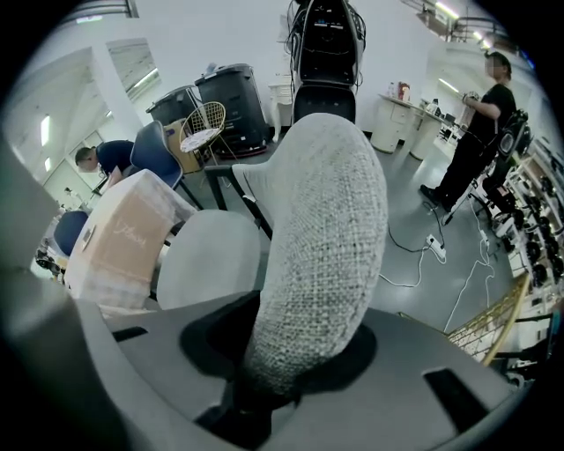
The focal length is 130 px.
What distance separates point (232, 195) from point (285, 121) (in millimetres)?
1438

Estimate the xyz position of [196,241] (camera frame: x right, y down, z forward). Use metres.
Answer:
(-0.308, 0.048, 0.450)

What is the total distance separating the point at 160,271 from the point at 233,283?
311 mm

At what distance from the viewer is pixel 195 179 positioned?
57.15 inches

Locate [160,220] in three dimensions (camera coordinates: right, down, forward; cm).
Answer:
(-58.7, -4.1, 53.5)

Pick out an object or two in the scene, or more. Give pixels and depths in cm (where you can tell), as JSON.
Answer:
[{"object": "woven grey backrest", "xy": [326, 229]}, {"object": "table", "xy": [123, 233]}, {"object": "seat", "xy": [211, 255], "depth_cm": 41.5}]

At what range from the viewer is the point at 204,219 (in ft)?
1.652

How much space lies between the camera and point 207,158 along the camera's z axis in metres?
1.649

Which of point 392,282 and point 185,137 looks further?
point 185,137

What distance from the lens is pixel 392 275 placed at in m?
0.703

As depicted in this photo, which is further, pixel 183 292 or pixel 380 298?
pixel 380 298

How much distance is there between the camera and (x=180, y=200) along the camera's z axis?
2.016 feet

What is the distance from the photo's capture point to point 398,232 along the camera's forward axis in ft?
2.779

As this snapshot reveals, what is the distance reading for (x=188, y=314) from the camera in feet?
0.194

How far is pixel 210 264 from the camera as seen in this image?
0.399 metres

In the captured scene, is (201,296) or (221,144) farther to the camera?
(221,144)

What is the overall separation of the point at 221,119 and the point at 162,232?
120.2 centimetres

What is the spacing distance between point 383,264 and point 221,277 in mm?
967
